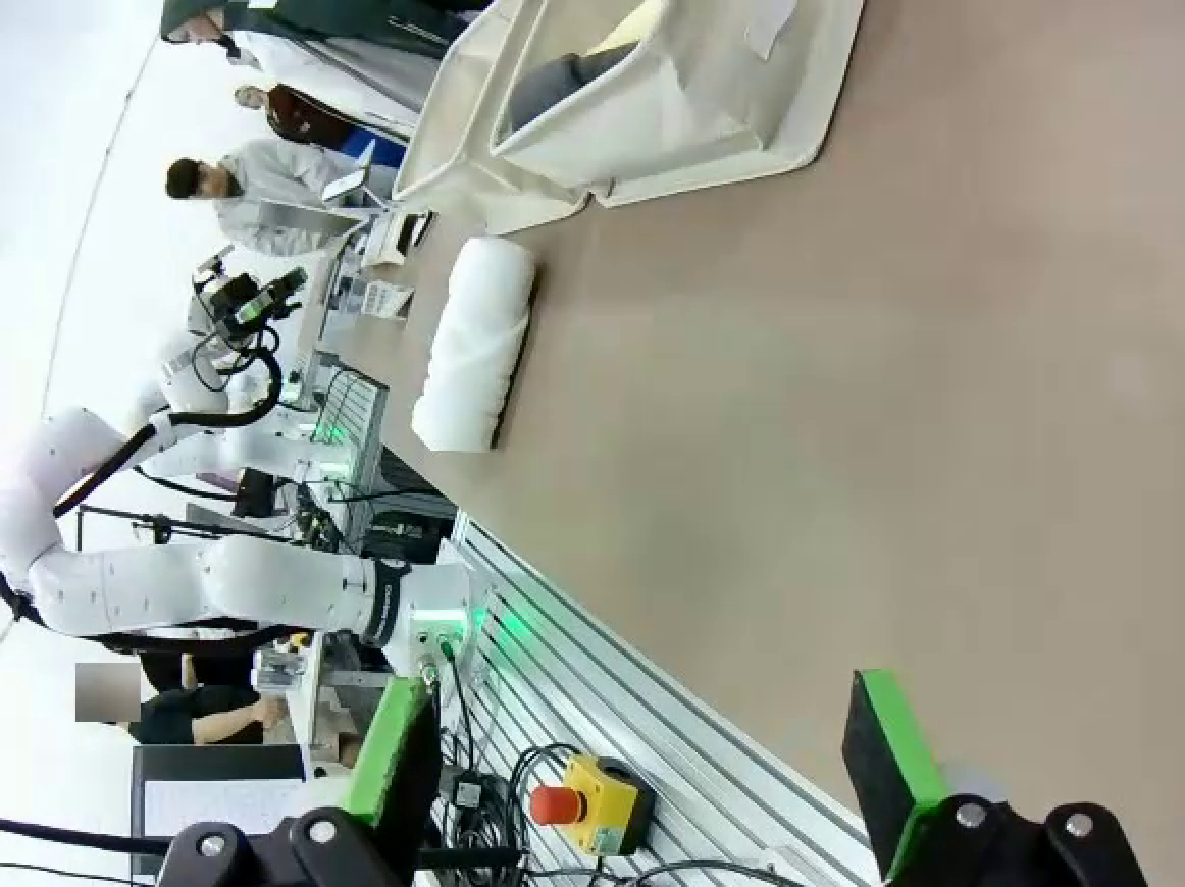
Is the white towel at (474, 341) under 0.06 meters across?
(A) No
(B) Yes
(A)
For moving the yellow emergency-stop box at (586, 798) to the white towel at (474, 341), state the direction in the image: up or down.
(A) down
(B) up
(B)
